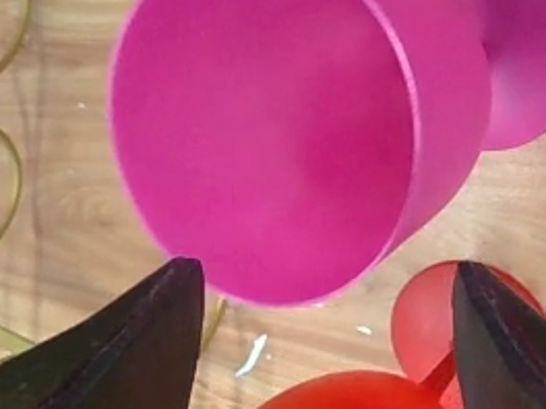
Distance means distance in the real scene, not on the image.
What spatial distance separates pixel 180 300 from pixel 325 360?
0.269 metres

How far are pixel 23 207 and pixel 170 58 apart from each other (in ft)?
1.033

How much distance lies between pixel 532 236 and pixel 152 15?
0.636ft

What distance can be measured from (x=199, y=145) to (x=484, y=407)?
0.122m

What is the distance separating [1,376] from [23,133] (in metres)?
0.400

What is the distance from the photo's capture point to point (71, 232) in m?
0.474

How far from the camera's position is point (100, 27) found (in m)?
0.422

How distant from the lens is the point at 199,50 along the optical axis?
208mm

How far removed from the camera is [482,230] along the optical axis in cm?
33.1

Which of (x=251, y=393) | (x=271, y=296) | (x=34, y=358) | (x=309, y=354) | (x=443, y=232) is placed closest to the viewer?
(x=34, y=358)

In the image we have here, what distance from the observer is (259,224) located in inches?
8.61

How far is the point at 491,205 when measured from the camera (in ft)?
1.069

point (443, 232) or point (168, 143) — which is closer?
point (168, 143)

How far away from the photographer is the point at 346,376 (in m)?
0.258

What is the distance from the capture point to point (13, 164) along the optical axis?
1.535 feet

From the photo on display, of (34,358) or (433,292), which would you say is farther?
(433,292)

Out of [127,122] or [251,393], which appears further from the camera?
[251,393]

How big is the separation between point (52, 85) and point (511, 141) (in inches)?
10.17

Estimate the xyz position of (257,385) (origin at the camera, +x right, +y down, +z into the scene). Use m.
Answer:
(-0.007, 0.094, 0.424)

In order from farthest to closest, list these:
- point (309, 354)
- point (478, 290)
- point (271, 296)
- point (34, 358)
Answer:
point (309, 354) → point (271, 296) → point (478, 290) → point (34, 358)

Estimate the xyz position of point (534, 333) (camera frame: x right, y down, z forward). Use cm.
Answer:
(3.5, 1.7, 10.4)

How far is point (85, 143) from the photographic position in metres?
0.448

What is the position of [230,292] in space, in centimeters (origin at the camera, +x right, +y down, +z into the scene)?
(-1.0, 2.1, 19.5)
